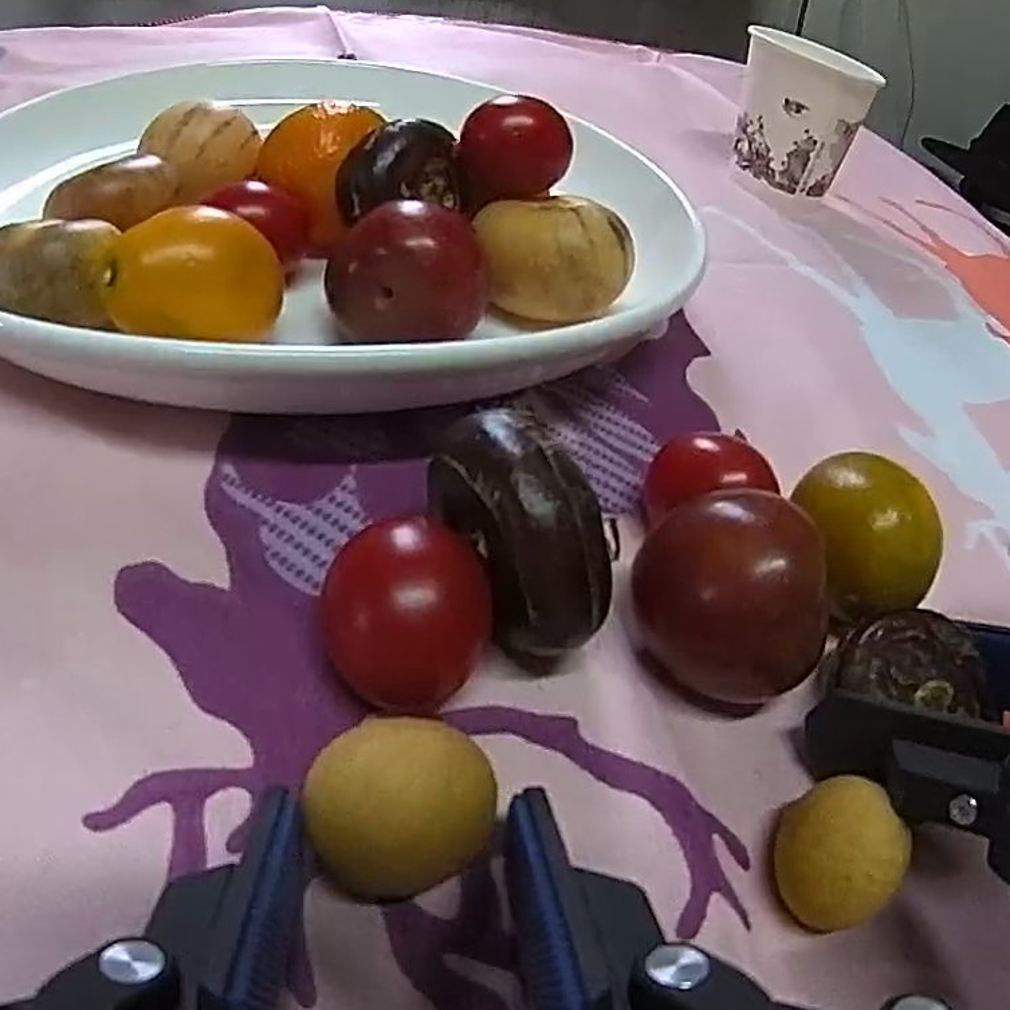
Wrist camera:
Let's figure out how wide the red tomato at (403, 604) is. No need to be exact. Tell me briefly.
About 1 inch across.
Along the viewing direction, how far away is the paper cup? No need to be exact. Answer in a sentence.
The camera is 12 inches from the paper cup.
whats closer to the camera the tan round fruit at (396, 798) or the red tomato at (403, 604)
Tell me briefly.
Closer: the tan round fruit
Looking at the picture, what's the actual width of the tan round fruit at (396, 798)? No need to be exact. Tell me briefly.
About 1 inch, judging by the image.
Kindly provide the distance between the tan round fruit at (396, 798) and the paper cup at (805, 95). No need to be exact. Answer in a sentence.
That's roughly 15 inches.
